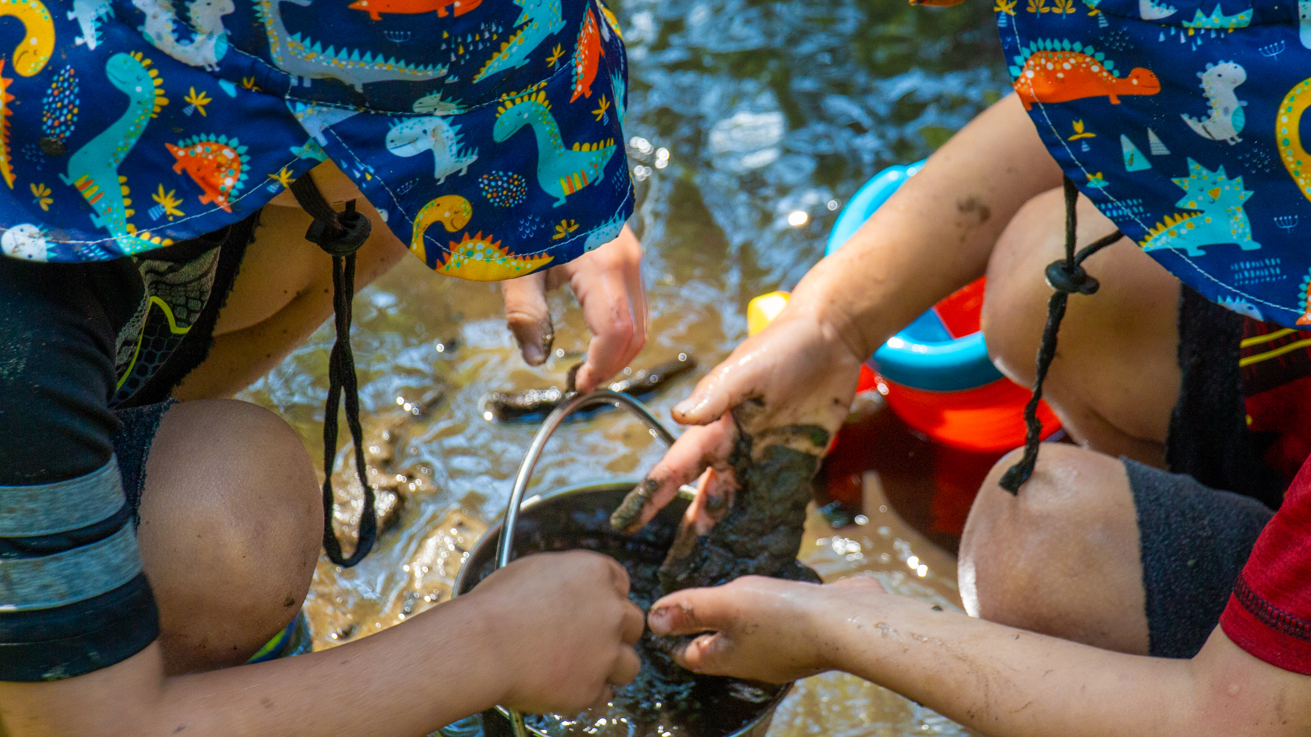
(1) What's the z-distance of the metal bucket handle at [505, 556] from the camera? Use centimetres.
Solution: I'd say 70.8 cm.
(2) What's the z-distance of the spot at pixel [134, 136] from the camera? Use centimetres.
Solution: I'd say 60.7 cm.
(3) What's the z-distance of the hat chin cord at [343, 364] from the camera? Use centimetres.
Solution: I'd say 71.9 cm.
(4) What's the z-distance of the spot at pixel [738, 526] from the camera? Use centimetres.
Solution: I'd say 82.0 cm.
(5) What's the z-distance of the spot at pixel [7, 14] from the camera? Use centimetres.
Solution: I'd say 60.5 cm.
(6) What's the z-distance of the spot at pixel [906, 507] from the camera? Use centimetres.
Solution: I'd say 92.5 cm.
